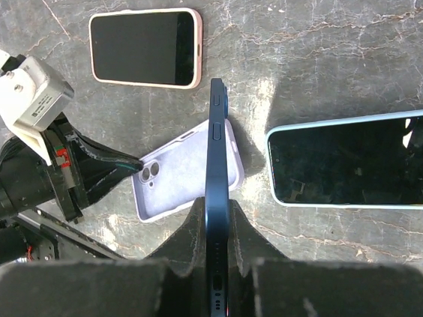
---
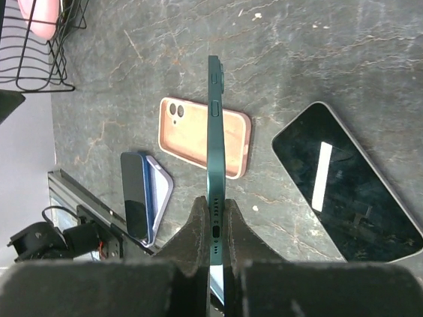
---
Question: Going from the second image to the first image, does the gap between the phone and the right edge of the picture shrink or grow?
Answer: grow

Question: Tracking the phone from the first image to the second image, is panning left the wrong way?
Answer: yes

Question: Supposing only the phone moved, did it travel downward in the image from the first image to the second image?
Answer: yes

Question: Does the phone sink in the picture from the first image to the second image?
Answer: yes

